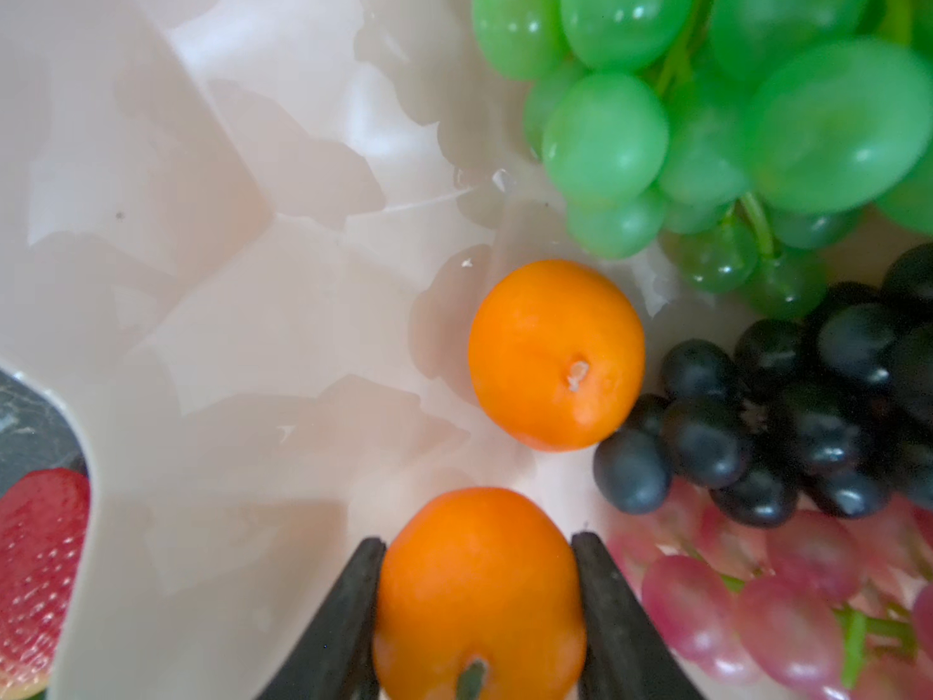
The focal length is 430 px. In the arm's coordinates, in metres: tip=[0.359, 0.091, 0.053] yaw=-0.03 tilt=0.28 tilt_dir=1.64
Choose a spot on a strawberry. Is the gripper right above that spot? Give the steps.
Strawberry: at (1, 608)
Spot straight below the gripper: (476, 560)
Offset right in the picture ≈ -0.126 m
Offset up in the picture ≈ -0.026 m
Picture right, in the arm's axes = (cos(yaw), sin(yaw)) = (cos(-0.03), sin(-0.03)) = (1.000, -0.030)
Picture up, in the arm's axes = (-sin(yaw), cos(yaw)) = (0.030, 1.000)
Move = offset right × picture right + offset up × picture up = -0.126 × (1.000, -0.030) + (-0.026) × (0.030, 1.000) = (-0.127, -0.022) m
New position = tip + move = (0.359, 0.091) + (-0.127, -0.022) = (0.232, 0.069) m
Distance to move = √((-0.127)² + (-0.022)²) = 0.129 m
Lined up (within 0.02 m)? 0.129 ≥ 0.02, so no
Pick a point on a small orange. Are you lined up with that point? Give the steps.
Small orange: at (555, 339)
Spot straight below the gripper: (476, 560)
Offset right in the picture ≈ 0.017 m
Offset up in the picture ≈ 0.045 m
Picture right, in the arm's axes = (cos(yaw), sin(yaw)) = (cos(-0.03), sin(-0.03)) = (1.000, -0.030)
Picture up, in the arm's axes = (-sin(yaw), cos(yaw)) = (0.030, 1.000)
Move = offset right × picture right + offset up × picture up = 0.017 × (1.000, -0.030) + 0.045 × (0.030, 1.000) = (0.018, 0.044) m
New position = tip + move = (0.359, 0.091) + (0.018, 0.044) = (0.377, 0.135) m
Distance to move = √(0.018² + 0.044²) = 0.048 m
Lined up (within 0.02 m)? 0.048 ≥ 0.02, so no
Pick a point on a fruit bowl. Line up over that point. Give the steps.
Fruit bowl: at (212, 193)
Spot straight below the gripper: (476, 560)
Offset right in the picture ≈ -0.050 m
Offset up in the picture ≈ 0.074 m
Picture right, in the arm's axes = (cos(yaw), sin(yaw)) = (cos(-0.03), sin(-0.03)) = (1.000, -0.030)
Picture up, in the arm's axes = (-sin(yaw), cos(yaw)) = (0.030, 1.000)
Move = offset right × picture right + offset up × picture up = -0.050 × (1.000, -0.030) + 0.074 × (0.030, 1.000) = (-0.048, 0.075) m
New position = tip + move = (0.359, 0.091) + (-0.048, 0.075) = (0.311, 0.166) m
Distance to move = √((-0.048)² + 0.075²) = 0.089 m
Lined up before moving (within 0.02 m)? 0.089 ≥ 0.02, so no
